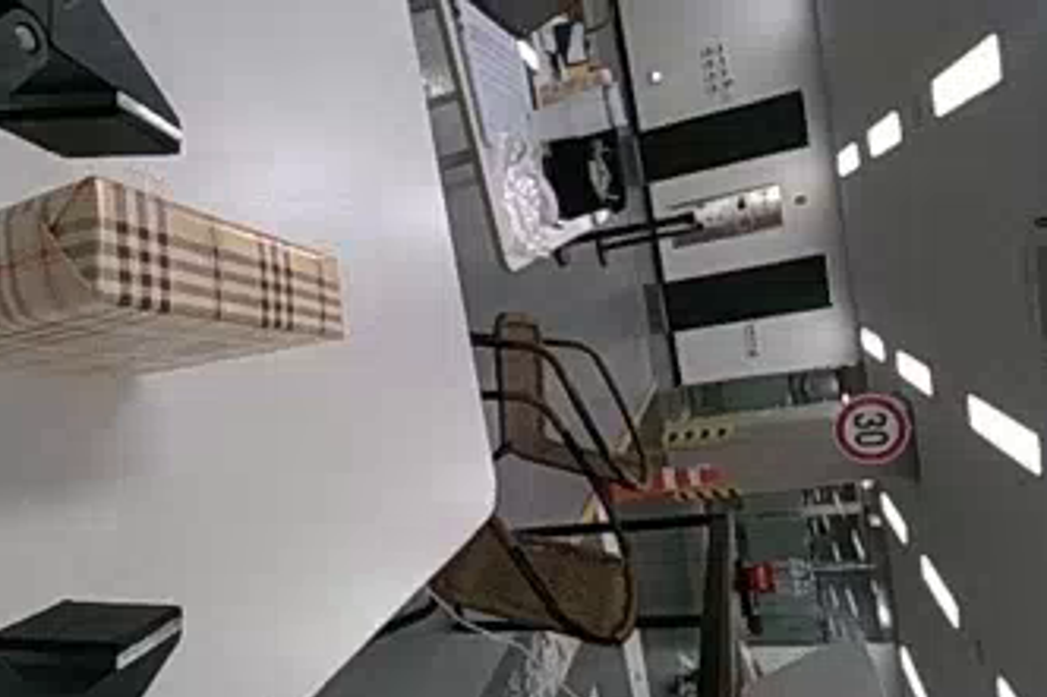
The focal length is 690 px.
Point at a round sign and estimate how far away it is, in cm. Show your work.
Pixel: (871, 430)
Endpoints: (834, 430), (909, 430)
Apparent span = 909 - 834 = 75 px
True span ≈ 45.7 cm
Distance from the camera = focal length × true span / apparent span = 690 × 45.7 / 75 = 420.4 cm
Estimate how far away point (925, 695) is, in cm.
808.7
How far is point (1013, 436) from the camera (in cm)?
448.8
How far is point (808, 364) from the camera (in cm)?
986.5
